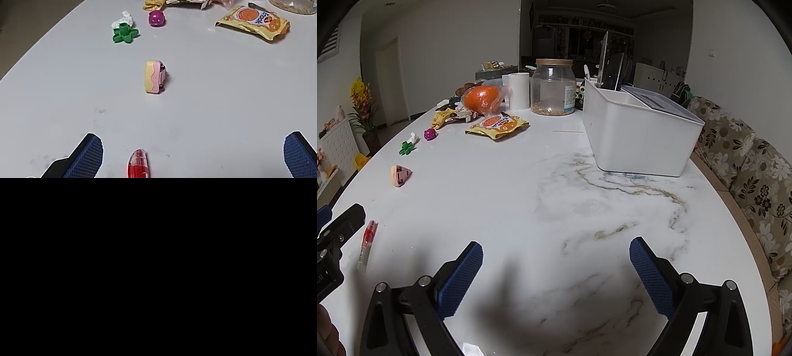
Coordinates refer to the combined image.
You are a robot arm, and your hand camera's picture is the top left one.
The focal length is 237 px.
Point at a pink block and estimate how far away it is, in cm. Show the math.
Location: (155, 77)
Opposite edges: (154, 94), (156, 60)
Apparent size = √((156 - 154)² + (94 - 60)²) = 34 px
True size ≈ 3.6 cm
Distance from the camera = focal length × true size / apparent size = 237 × 3.6 / 34 = 25.1 cm
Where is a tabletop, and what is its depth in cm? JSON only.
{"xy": [231, 100], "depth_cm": 24.6}
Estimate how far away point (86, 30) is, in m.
0.368
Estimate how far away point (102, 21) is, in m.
0.393
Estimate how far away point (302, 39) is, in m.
0.363
